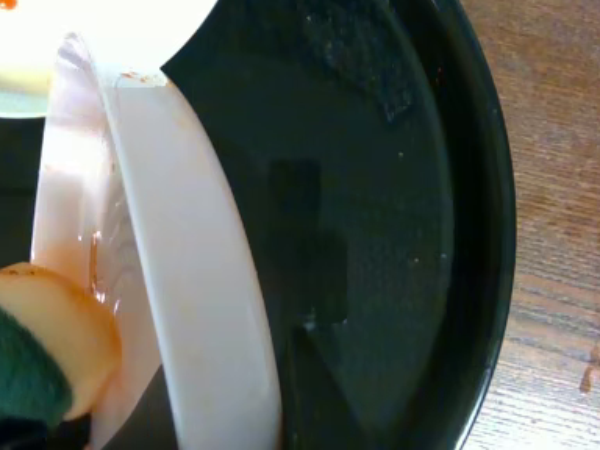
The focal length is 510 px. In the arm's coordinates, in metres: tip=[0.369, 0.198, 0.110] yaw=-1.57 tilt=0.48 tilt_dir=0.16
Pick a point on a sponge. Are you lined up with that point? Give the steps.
Sponge: pixel (33, 327)
Spot straight below the gripper: (241, 353)
Gap right in the image ~ -0.064 m
Gap up in the image ~ -0.009 m (measured parallel to the ground, though from here the point appears above the landing spot)
Image right, in the arm's axes = (cos(yaw), sin(yaw)) = (cos(-1.57), sin(-1.57)) = (0.001, -1.000)
Image up, in the arm's axes = (-sin(yaw), cos(yaw)) = (1.000, 0.001)
Move = gap right * image right + gap up * image up = -0.064 * (0.001, -1.000) + (-0.009) * (1.000, 0.001) = (-0.009, 0.064) m
New position = tip + move = (0.369, 0.198) + (-0.009, 0.064) = (0.360, 0.262) m
Distance to move = sqrt((-0.009)**2 + 0.064**2) = 0.065 m
Lined up (within 0.02 m)? 0.065 >= 0.02, so no
